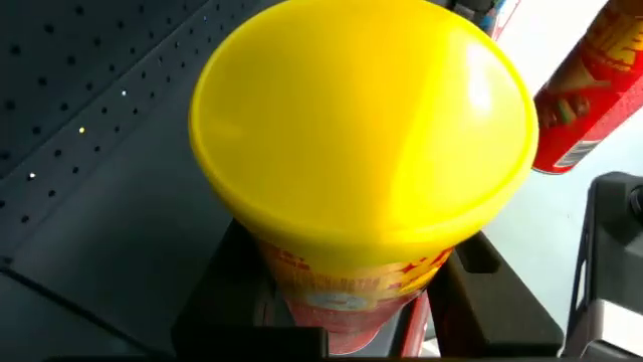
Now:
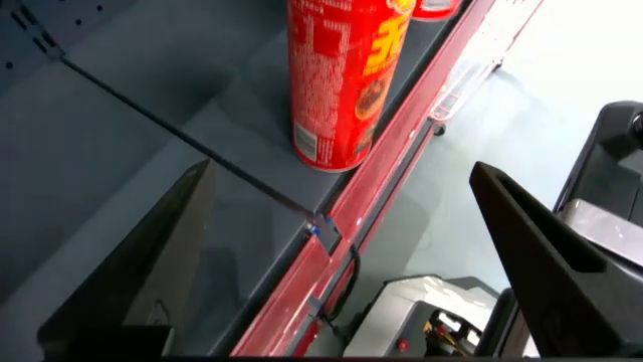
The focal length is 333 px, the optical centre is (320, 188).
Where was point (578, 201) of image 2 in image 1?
[602, 302]
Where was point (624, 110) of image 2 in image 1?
[616, 184]
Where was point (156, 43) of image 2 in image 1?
[125, 227]
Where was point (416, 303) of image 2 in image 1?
out of view
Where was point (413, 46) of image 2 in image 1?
hidden
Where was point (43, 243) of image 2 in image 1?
out of view
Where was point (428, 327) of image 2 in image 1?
out of view
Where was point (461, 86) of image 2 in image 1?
hidden
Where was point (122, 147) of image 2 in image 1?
out of view
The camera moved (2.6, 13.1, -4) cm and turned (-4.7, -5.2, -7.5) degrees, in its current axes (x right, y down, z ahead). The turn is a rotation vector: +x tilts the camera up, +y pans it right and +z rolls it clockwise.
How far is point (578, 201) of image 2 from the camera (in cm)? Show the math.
Match in image 1: (602, 302)
Lens distortion: small
With the camera's turn undone = (602, 302) rotated by (4.7, 5.2, 7.5) degrees = (631, 320)
Parallax in y = 320 − 201 = 119 px
Pixels from centre = 320 − 188 = 132 px
Depth = (focal length × move down − pixels from centre × move ahead) / parallax = (333 × 13.1 − 132 × (-4)) / 119 = (4362.3 − (-528)) / 119 = 4890.3 / 119 = 41.1 cm
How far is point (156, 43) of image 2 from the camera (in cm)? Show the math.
Match in image 1: (125, 227)
Lens distortion: small
With the camera's turn undone = (125, 227) rotated by (4.7, 5.2, 7.5) degrees = (163, 176)
Parallax in y = 176 − 43 = 133 px
Pixels from centre = 176 − 188 = -12 px
Depth = (focal length × move down − pixels from centre × move ahead) / parallax = (333 × 13.1 − (-12) × (-4)) / 133 = (4362.3 − 48) / 133 = 4314.3 / 133 = 32.4 cm
